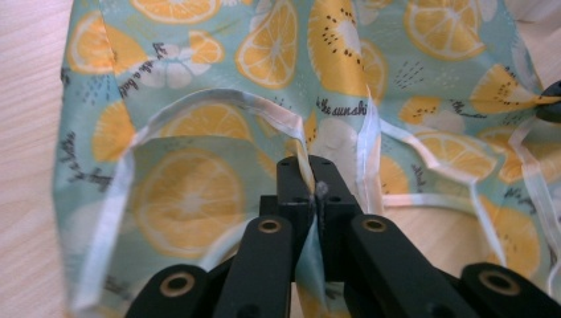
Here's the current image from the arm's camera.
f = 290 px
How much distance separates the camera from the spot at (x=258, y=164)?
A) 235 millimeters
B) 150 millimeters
B
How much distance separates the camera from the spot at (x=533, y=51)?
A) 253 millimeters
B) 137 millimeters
A
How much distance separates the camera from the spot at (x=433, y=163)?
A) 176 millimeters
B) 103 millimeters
A
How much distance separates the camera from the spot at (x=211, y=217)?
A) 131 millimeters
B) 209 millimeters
A
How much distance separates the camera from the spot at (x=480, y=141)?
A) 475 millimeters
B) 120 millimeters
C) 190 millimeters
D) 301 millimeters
C
